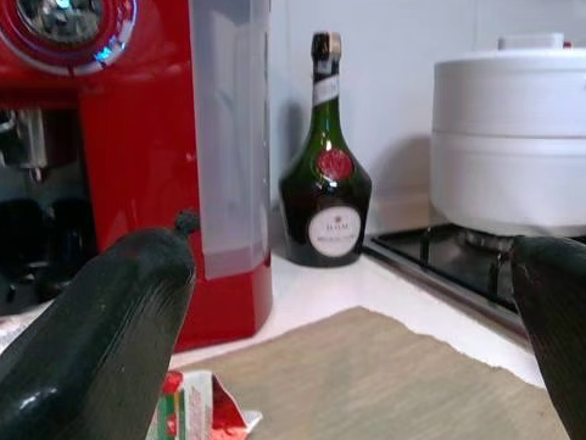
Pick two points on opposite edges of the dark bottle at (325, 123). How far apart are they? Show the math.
True size ≈ 23.9 cm
Edges: (325, 33), (325, 266)
Size in pixels = 266 - 33 = 233 px
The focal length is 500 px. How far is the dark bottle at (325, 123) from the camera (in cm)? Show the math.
Depth = focal length × true size / size in pixels = 500 × 23.9 / 233 = 51.3 cm
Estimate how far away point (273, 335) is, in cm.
38.1
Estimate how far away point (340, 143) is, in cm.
52.5
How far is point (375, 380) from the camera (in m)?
0.31
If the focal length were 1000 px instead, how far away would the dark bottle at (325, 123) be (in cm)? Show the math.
Depth = focal length × true size / size in pixels = 1000 × 23.9 / 233 = 102.6 cm
